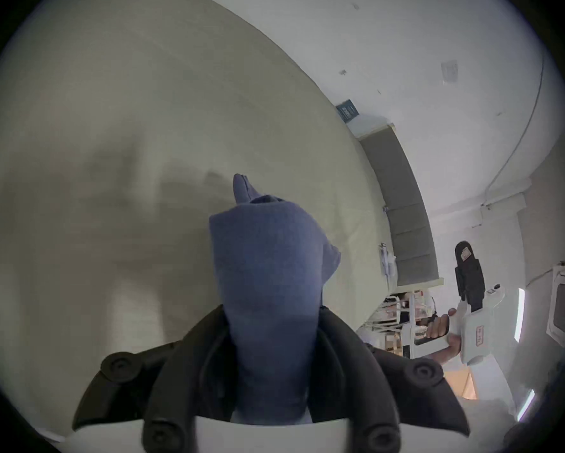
The scene depth at pixel (340, 135) is 79 cm.
Pixel (299, 137) lies at roughly 40 cm from the camera.
As far as I can tell, pixel (321, 186) is 41 cm from the camera.
